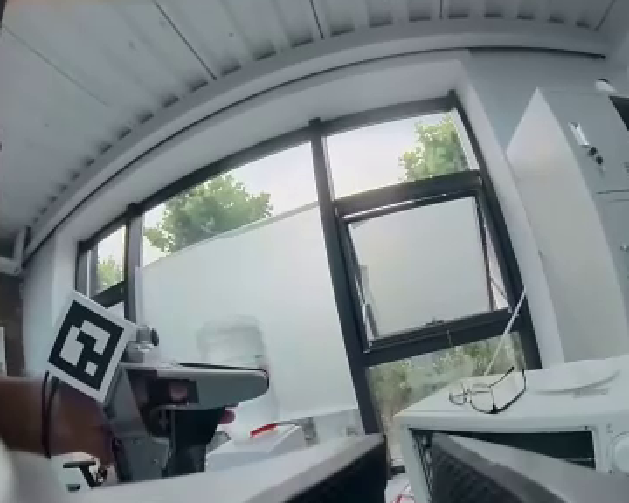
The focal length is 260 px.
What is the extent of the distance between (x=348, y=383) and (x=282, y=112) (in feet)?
5.45

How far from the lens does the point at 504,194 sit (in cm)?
111.3

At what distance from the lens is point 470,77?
1230mm

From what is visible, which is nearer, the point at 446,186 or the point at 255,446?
the point at 255,446

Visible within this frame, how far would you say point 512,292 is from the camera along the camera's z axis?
1060 mm

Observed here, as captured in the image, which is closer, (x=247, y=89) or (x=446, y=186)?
(x=446, y=186)

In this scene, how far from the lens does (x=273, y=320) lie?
60.18 inches

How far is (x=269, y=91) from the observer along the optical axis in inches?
64.19

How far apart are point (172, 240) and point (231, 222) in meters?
0.55

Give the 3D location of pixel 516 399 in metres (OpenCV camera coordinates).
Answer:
(0.282, 0.211, 0.264)

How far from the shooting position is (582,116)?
0.57 meters

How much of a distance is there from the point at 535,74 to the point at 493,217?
98.8 centimetres

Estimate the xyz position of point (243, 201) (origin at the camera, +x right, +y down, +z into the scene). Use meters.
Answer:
(-0.475, -0.334, 1.872)

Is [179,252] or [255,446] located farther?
[179,252]

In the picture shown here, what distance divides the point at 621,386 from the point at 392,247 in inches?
53.80

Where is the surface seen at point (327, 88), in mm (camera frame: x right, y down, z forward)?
(26, -977, 1548)

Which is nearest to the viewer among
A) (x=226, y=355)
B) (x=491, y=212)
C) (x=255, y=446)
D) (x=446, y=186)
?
(x=255, y=446)

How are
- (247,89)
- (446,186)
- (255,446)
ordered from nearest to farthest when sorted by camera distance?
1. (255,446)
2. (446,186)
3. (247,89)

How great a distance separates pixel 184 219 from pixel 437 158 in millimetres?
1813

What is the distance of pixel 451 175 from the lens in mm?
1364

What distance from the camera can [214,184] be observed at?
202.4 cm

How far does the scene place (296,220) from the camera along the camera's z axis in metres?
1.66

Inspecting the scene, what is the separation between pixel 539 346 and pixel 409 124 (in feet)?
5.22
